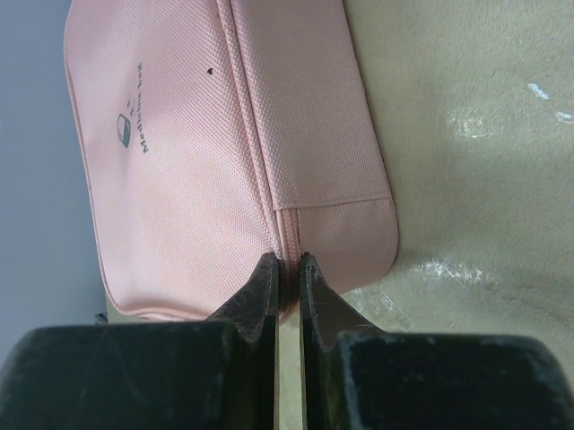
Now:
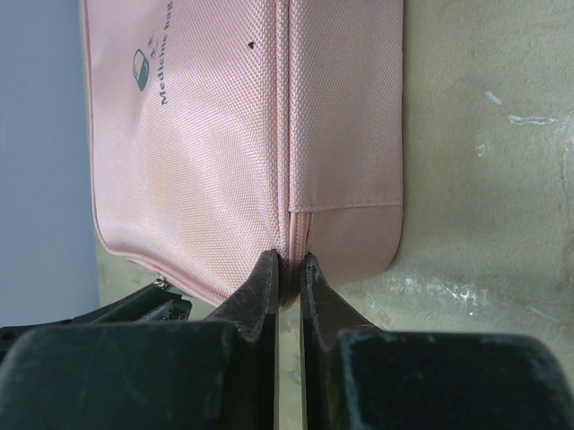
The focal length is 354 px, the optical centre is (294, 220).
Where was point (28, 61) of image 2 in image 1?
[22, 37]
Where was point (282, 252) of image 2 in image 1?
moved
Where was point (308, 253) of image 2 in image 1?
moved
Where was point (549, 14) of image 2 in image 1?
out of view
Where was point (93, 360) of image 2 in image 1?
on the gripper
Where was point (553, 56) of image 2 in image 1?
out of view
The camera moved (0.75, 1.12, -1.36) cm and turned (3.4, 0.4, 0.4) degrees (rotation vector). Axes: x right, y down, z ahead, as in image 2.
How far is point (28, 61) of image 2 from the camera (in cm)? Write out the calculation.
In image 1: (22, 37)
Lens distortion: small
Corrected for the turn = (22, 37) rotated by (-3.4, -0.4, -0.4) degrees = (25, 64)
Shift in x = 25 - 28 = -3 px, too small to triangulate
Depth by eye ≈ 61.9 cm
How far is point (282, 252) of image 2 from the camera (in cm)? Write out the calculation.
In image 1: it moved, so can't triangulate
Depth by eye ≈ 13.6 cm
